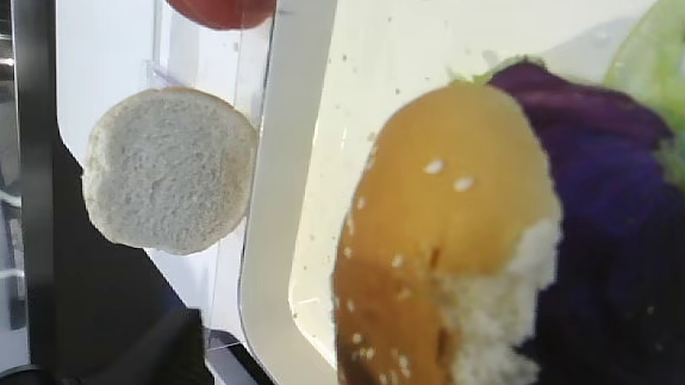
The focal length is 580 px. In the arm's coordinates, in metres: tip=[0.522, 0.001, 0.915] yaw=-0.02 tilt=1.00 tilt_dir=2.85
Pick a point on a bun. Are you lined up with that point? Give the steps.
Bun: at (172, 151)
Going straight down, the gripper lands at: (581, 282)
Error right in the image: about -0.176 m
Error up in the image: about 0.027 m
Image right, in the arm's axes = (cos(yaw), sin(yaw)) = (cos(-0.02), sin(-0.02)) = (1.000, -0.020)
Image up, in the arm's axes = (-sin(yaw), cos(yaw)) = (0.020, 1.000)
Move = error right * image right + error up * image up = -0.176 * (1.000, -0.020) + 0.027 * (0.020, 1.000) = (-0.175, 0.031) m
Target = tip + move = (0.522, 0.001) + (-0.175, 0.031) = (0.347, 0.032) m
Distance to move = sqrt((-0.175)^2 + 0.031^2) = 0.178 m
Lined up (within 0.02 m)? 0.178 >= 0.02, so no
